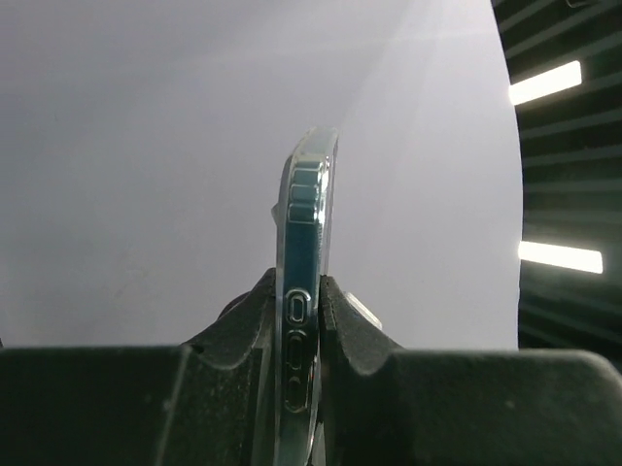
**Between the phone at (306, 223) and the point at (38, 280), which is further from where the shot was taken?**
The point at (38, 280) is the more distant one.

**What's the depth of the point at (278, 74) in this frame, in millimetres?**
Maybe 651 mm.

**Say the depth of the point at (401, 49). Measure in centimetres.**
67.9 cm, roughly.

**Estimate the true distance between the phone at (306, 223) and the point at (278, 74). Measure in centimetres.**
I get 62.8 cm.

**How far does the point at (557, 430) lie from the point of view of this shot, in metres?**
Approximately 0.030 m.

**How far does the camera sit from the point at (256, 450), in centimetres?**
The point at (256, 450) sits about 7.6 cm away.

